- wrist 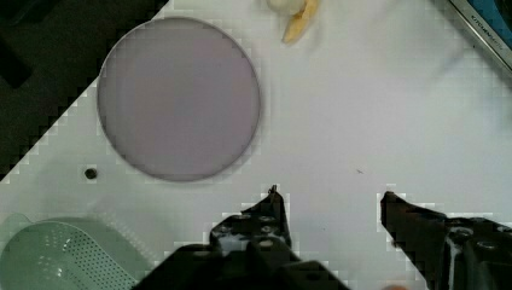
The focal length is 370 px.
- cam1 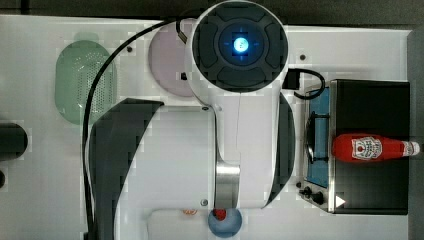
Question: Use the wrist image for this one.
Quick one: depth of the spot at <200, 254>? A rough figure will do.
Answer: The depth at the spot at <200, 254> is 10cm.

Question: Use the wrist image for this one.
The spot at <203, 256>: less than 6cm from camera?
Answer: No.

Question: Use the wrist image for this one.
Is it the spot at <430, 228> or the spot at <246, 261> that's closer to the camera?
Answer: Measured from the camera, the closer of the spot at <430, 228> and the spot at <246, 261> is the spot at <246, 261>.

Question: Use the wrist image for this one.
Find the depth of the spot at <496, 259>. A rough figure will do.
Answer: In camera coordinates, the spot at <496, 259> has a depth of 10cm.

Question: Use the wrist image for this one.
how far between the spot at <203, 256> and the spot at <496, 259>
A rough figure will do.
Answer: Measured in 3D, the distance from the spot at <203, 256> to the spot at <496, 259> is 8cm.

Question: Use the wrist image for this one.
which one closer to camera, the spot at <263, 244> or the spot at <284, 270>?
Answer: The spot at <263, 244> and the spot at <284, 270> differ in depth, and the closer of them is the spot at <284, 270>.

